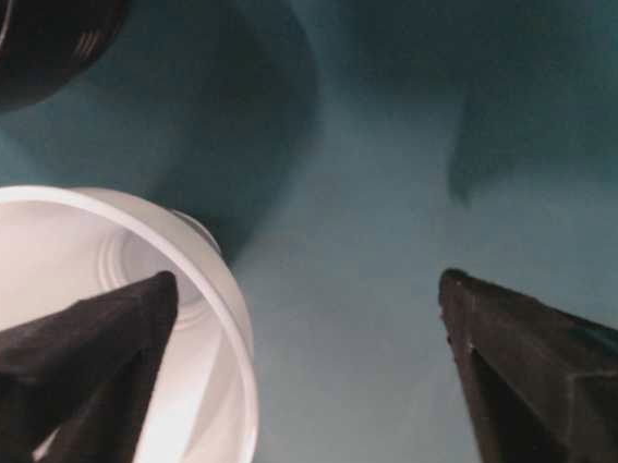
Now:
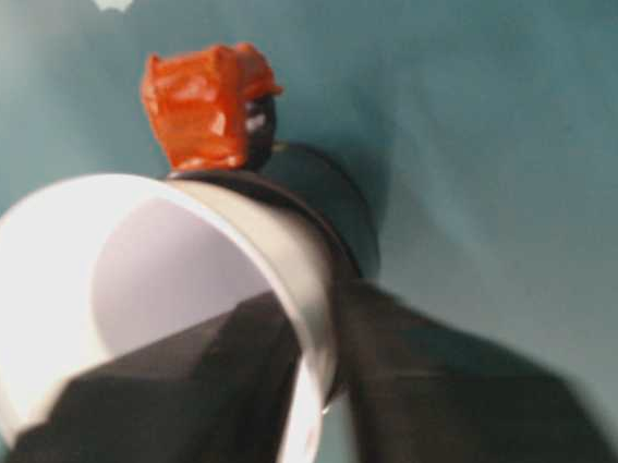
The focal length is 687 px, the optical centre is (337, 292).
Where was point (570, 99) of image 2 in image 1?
out of view
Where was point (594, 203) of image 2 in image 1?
out of view
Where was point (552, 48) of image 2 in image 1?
out of view
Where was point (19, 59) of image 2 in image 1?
out of view
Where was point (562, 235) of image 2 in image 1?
out of view
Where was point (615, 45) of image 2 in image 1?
out of view
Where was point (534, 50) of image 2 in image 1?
out of view
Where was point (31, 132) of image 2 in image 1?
out of view
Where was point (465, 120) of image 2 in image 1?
out of view
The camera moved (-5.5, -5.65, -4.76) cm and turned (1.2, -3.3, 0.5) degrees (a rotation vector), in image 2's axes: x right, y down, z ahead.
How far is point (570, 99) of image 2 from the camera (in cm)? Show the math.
Match in image 1: out of view, so can't triangulate
Estimated depth ≈ 20.7 cm
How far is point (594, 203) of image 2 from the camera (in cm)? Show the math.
Match in image 1: out of view, so can't triangulate
Estimated depth ≈ 21.6 cm
